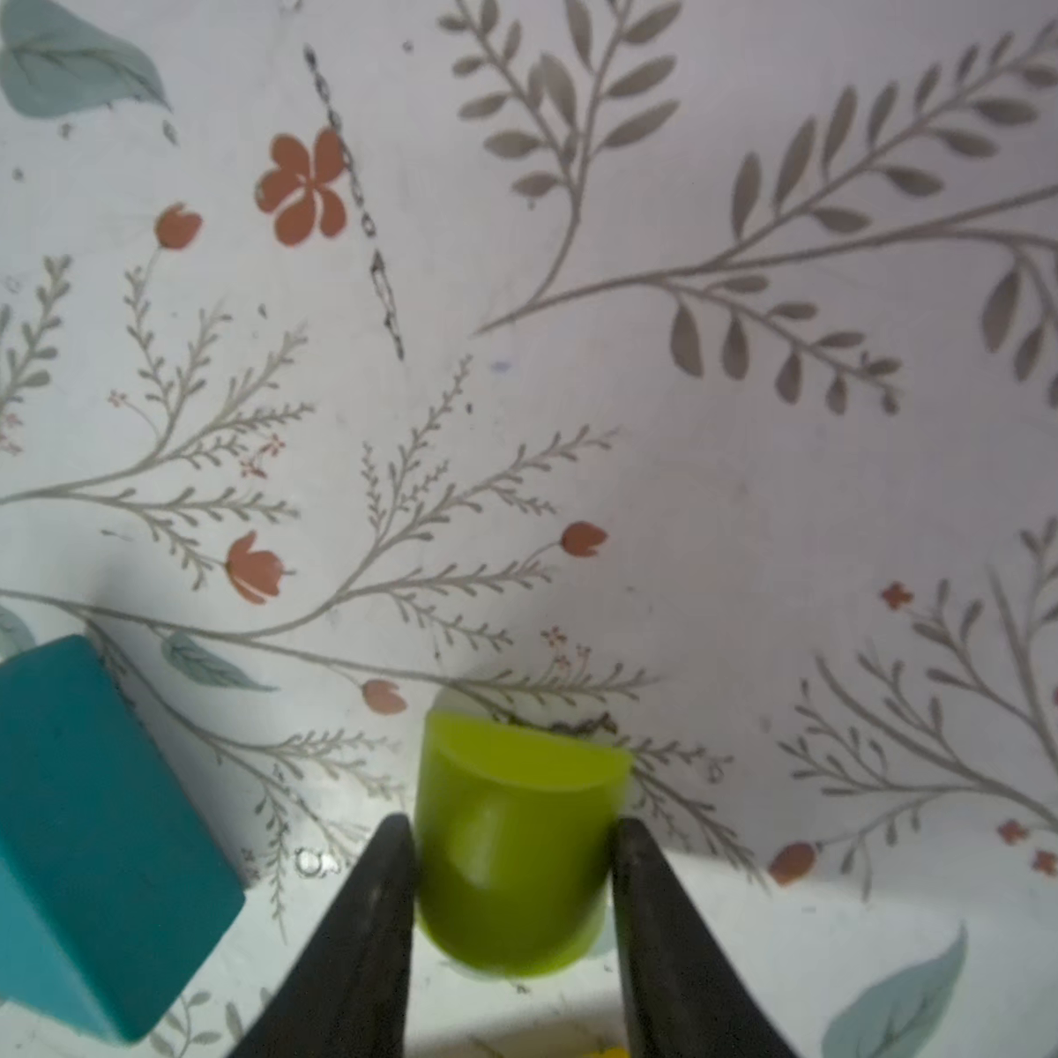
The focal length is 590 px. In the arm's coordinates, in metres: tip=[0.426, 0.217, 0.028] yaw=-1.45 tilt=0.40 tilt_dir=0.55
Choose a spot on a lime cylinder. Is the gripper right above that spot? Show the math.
Lime cylinder: pixel (522, 795)
Going straight down, the gripper lands at: (516, 856)
Offset right in the picture ~ 0.003 m
Offset up in the picture ~ 0.014 m
Picture right, in the arm's axes = (cos(yaw), sin(yaw)) = (cos(-1.45), sin(-1.45)) = (0.121, -0.993)
Picture up, in the arm's axes = (-sin(yaw), cos(yaw)) = (0.993, 0.121)
Move = offset right * picture right + offset up * picture up = 0.003 * (0.121, -0.993) + 0.014 * (0.993, 0.121) = (0.014, -0.001) m
New position = tip + move = (0.426, 0.217) + (0.014, -0.001) = (0.440, 0.216) m
Length of the move = sqrt(0.014**2 + (-0.001)**2) = 0.014 m
Lined up (within 0.02 m)? 0.014 < 0.02, so yes
